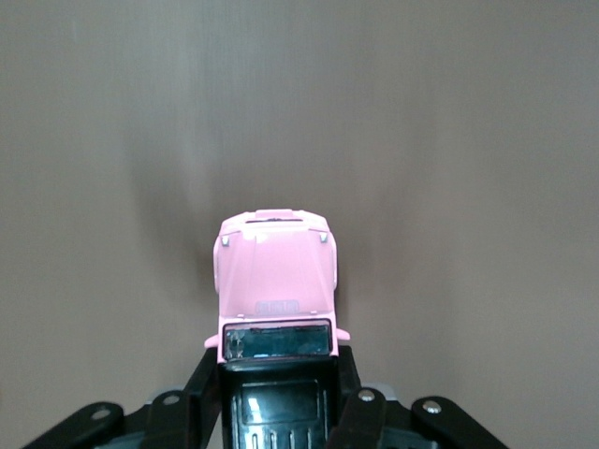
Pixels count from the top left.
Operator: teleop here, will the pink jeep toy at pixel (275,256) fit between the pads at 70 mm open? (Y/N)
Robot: Y
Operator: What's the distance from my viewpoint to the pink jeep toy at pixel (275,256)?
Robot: 139 mm from the camera.
